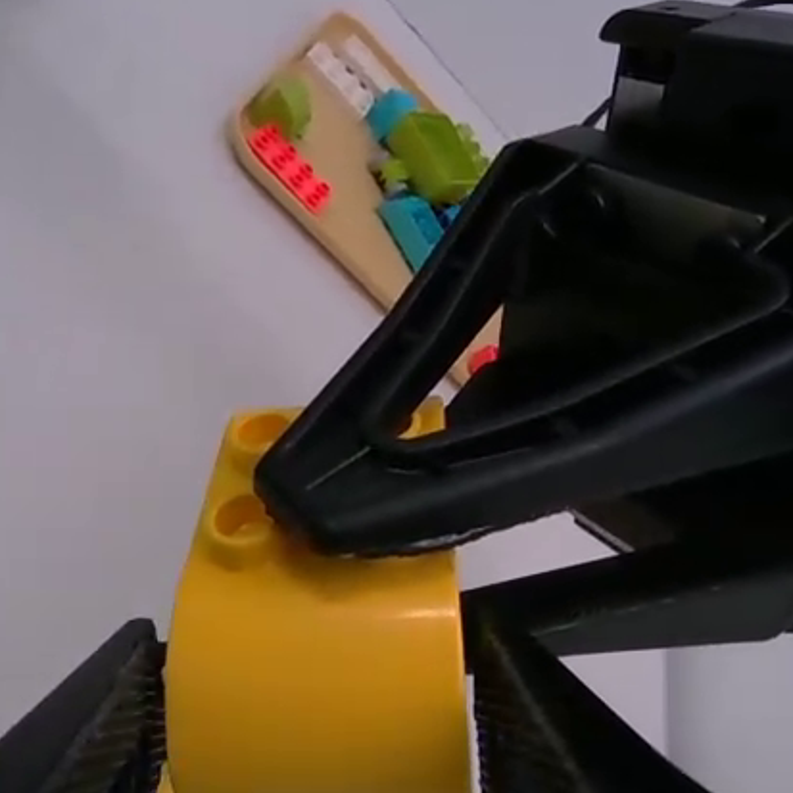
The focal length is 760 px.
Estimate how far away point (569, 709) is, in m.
0.07
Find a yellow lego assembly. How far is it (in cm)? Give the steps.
Pixel: (319, 732)
Edge pixels: (171, 621), (461, 621)
Apparent span = 461 - 171 = 290 px
True span ≈ 3.1 cm
Depth = focal length · true span / apparent span = 760 · 3.1 / 290 = 8.1 cm
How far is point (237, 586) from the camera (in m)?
0.08
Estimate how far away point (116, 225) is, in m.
0.39
